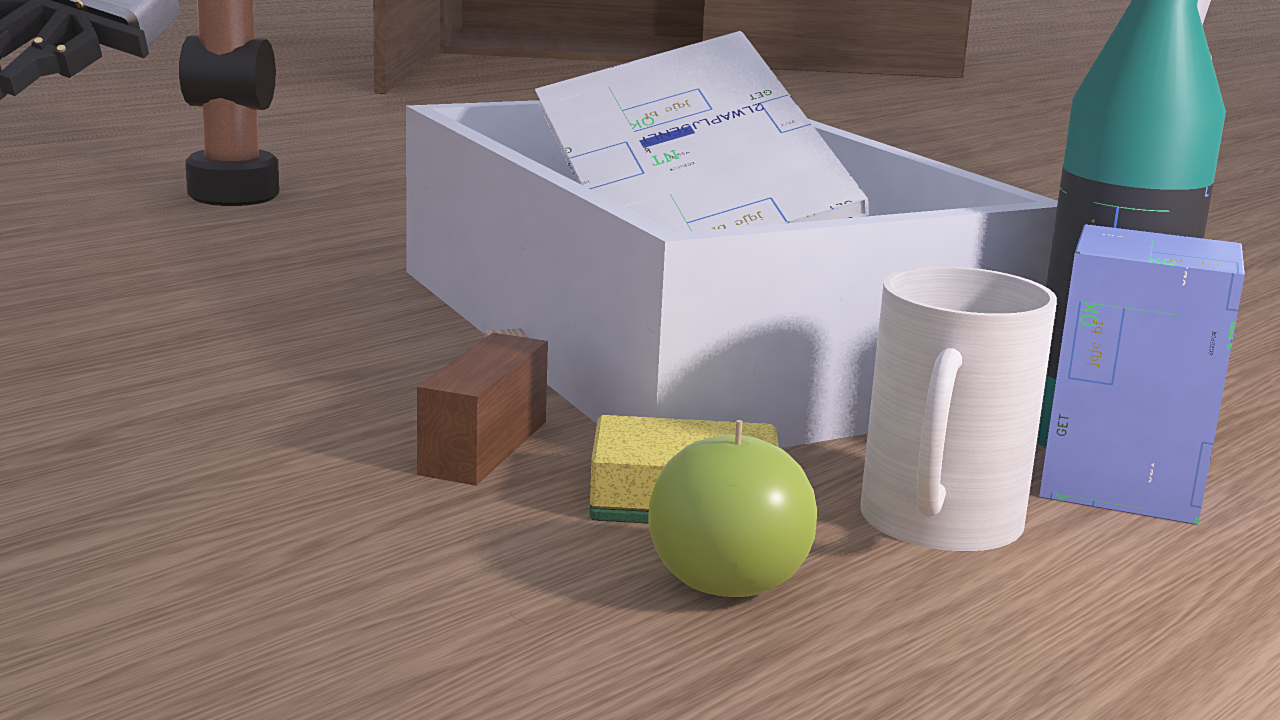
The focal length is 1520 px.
The camera is separated from the box seen at <1142, 371> by 727 millimeters.
Given the block seen at <481, 408> and the spot at <755, 91>, the farther one from the lens is the spot at <755, 91>.
The camera's distance to the spot at <479, 398> comes out to 733 millimeters.
